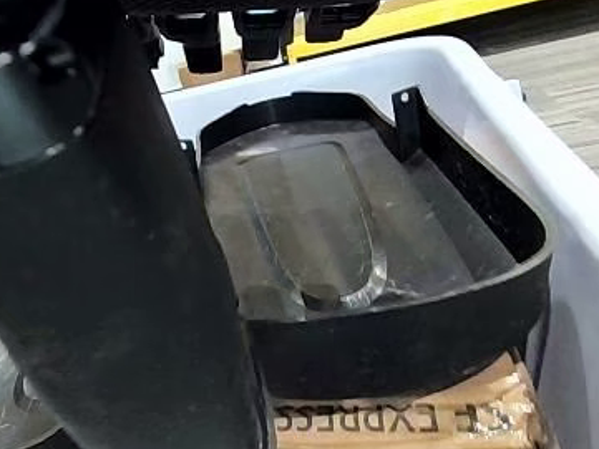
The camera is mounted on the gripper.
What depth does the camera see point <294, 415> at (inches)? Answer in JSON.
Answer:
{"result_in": 7}
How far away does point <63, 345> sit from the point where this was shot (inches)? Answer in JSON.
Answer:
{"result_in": 3}
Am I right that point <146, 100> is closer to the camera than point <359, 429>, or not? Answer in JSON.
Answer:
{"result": true}
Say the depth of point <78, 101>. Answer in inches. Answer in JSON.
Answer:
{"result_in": 2}
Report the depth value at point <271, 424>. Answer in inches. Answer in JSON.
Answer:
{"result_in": 4}
